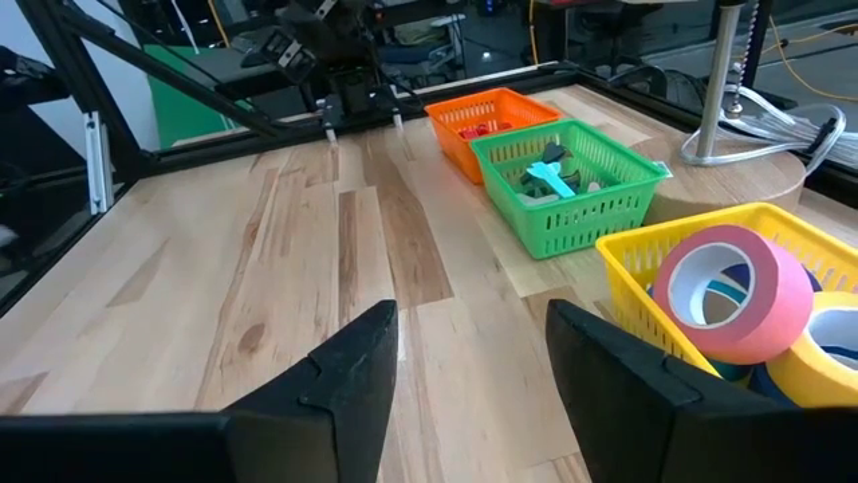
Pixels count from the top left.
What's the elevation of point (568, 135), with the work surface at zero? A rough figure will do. Its height is 4 cm.
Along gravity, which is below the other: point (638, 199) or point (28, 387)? Point (28, 387) is lower.
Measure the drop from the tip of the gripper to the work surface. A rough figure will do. The drop is 14 cm.
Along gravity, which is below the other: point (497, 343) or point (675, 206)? Point (497, 343) is lower.
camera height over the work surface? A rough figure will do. It's 22 cm up.
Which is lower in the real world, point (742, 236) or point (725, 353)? It's point (725, 353).
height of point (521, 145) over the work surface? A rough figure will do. It's 4 cm up.
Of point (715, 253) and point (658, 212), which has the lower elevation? It's point (658, 212).
